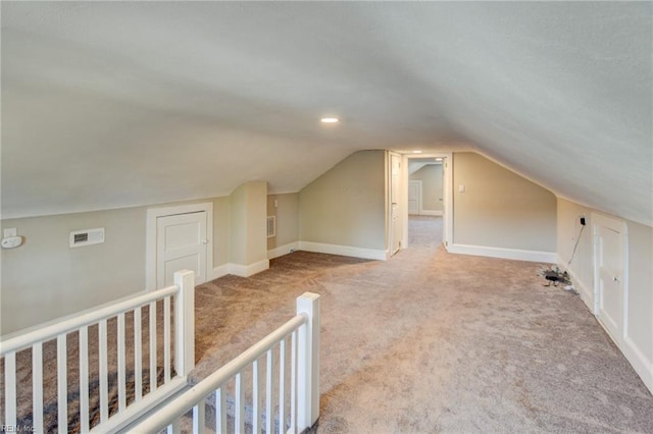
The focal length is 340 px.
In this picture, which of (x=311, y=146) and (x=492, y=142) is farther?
(x=311, y=146)

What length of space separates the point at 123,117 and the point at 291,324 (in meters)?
1.67

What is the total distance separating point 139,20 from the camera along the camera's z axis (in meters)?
1.06

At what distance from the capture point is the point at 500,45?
788 millimetres

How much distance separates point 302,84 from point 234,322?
225 centimetres

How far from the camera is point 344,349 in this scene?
8.55 ft

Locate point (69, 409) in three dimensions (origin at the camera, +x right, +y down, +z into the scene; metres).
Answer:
(-1.54, 1.15, 2.03)

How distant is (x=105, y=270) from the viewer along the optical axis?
10.6 feet

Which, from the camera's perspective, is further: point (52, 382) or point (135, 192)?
point (135, 192)

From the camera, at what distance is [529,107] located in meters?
1.18

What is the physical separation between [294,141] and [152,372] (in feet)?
8.43

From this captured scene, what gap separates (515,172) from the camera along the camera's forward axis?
5160 mm

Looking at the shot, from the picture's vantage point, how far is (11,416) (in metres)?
1.50

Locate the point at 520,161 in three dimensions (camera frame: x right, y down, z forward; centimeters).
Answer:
(172, -49, 300)

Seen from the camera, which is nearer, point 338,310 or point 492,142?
point 492,142

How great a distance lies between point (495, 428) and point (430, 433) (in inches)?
14.1

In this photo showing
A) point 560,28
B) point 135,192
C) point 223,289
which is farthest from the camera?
point 223,289

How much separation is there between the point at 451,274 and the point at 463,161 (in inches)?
83.1

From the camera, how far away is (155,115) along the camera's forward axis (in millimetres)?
2268

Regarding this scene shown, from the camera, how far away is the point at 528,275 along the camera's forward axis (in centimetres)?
447

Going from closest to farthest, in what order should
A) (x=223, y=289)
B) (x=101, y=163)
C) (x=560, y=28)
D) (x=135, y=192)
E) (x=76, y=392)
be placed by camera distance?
1. (x=560, y=28)
2. (x=76, y=392)
3. (x=101, y=163)
4. (x=135, y=192)
5. (x=223, y=289)

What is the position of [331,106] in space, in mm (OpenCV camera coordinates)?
(30, -735, 2250)

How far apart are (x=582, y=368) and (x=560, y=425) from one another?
72 centimetres
